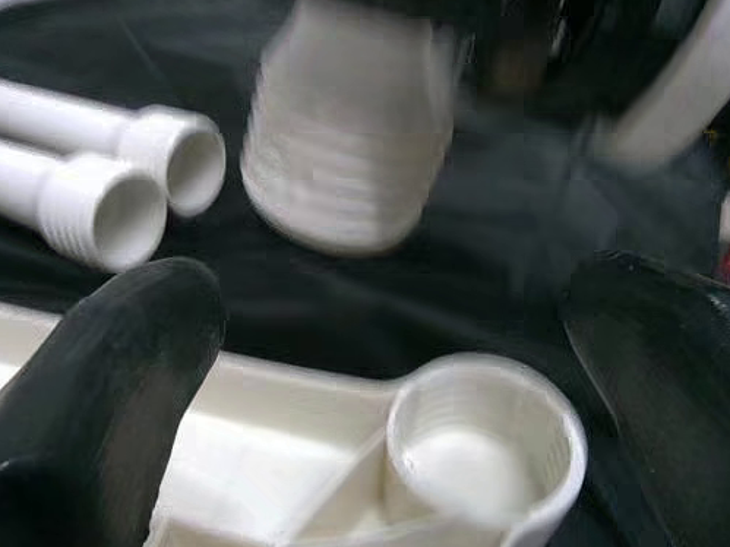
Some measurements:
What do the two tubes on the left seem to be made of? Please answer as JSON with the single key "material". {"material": "plastic"}
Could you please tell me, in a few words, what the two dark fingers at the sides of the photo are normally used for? Gripping and holding objects
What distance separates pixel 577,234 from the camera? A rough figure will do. Pixel 577,234 sits about 27 centimetres away.
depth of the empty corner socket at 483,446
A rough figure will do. That's 18 centimetres.
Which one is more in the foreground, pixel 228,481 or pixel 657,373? That's pixel 657,373.
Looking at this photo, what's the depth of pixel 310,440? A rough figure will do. Maybe 18 centimetres.
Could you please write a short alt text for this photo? A blurry close-up of pale threaded parts and a moulded piece with a round socket, seen between two dark gripper fingers.
